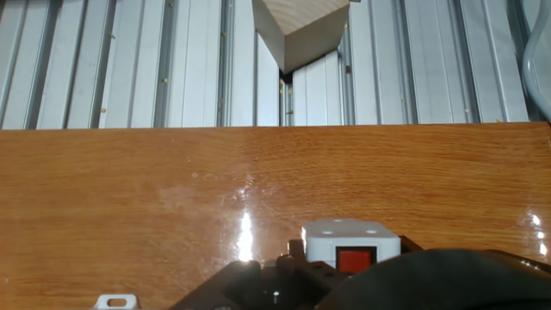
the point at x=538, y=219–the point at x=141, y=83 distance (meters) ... 0.293
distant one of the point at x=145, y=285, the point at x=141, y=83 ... point at x=141, y=83
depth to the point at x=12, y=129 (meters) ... 0.280
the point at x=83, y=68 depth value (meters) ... 0.295
